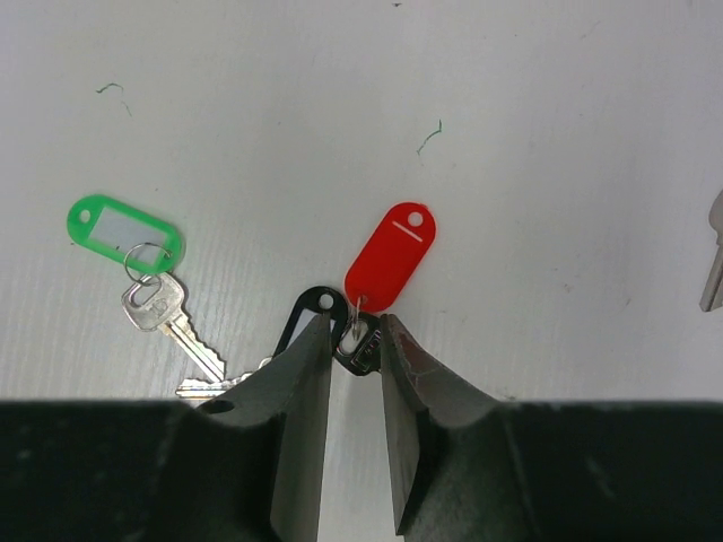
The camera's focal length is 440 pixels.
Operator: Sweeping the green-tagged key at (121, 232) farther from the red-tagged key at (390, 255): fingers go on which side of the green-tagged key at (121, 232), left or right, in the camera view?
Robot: right
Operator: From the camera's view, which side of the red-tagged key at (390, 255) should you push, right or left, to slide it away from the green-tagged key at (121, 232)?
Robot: left
